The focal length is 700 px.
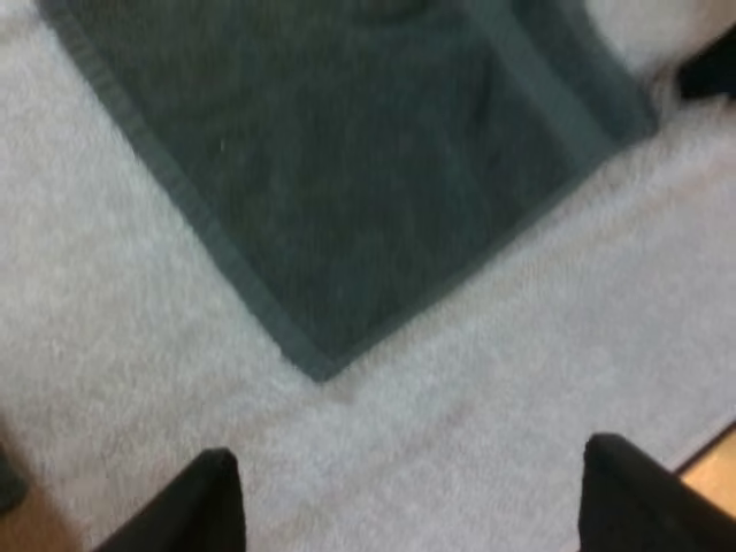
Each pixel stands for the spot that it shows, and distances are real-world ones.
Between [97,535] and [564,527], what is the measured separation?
238 mm

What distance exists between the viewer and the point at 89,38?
376mm

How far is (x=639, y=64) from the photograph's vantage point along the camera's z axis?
0.447 metres

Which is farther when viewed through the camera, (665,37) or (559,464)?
(665,37)

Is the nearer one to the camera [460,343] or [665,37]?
[460,343]

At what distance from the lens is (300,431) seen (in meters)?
0.362

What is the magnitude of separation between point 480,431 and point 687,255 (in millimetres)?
171

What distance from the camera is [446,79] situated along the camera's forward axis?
0.411 meters

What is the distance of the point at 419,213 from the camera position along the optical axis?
1.303ft

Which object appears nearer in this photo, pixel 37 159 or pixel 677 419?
pixel 37 159

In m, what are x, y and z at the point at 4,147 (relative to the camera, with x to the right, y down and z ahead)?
(-0.192, -0.071, 0.358)

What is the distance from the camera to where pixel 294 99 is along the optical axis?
39.4cm

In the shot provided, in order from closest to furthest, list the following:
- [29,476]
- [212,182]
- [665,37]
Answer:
[29,476] → [212,182] → [665,37]

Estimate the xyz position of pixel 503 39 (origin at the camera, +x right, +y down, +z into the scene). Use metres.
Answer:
(0.072, -0.149, 0.421)

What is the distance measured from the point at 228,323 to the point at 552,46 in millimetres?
255

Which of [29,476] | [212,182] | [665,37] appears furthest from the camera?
[665,37]

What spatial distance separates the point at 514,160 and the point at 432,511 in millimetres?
204

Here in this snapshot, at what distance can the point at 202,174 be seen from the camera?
37.6cm

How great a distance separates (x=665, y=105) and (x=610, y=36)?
0.056 meters

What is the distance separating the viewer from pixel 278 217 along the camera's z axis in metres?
0.380

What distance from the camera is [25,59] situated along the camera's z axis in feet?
1.205

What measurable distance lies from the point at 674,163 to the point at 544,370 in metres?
0.159

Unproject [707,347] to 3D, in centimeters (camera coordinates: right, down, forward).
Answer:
(19.4, 3.5, 42.1)
